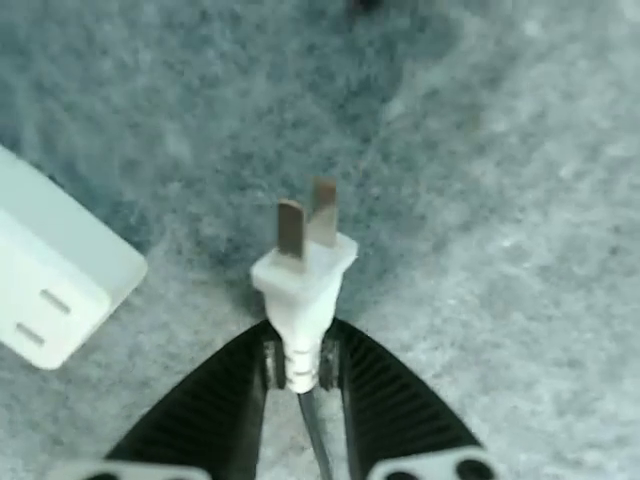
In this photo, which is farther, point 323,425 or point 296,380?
point 323,425

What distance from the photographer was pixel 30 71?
9.4 cm

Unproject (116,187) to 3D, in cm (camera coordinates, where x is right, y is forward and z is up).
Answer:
(-5.0, 10.4, 1.2)

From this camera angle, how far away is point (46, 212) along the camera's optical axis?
93mm

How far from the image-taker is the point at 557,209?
106 mm

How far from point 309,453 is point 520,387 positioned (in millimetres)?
67

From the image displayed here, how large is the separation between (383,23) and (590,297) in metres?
0.085

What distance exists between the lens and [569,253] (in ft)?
0.364

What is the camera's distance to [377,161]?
0.334 ft

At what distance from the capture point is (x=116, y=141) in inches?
3.94

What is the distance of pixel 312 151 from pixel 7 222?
0.203 ft

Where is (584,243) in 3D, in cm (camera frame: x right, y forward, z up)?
(6.1, 11.0, -0.1)

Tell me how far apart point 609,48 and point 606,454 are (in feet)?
0.394

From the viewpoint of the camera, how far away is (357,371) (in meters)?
0.101

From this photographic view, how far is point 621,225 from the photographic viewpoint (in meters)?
0.108

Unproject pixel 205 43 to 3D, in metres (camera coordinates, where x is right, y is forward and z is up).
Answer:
(-0.025, 0.091, 0.040)

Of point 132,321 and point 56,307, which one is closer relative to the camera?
point 56,307

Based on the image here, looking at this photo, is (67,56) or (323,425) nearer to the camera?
(67,56)

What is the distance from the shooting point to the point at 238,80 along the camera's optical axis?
9.5 centimetres

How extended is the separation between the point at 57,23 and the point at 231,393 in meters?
0.083

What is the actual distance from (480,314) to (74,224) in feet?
0.327
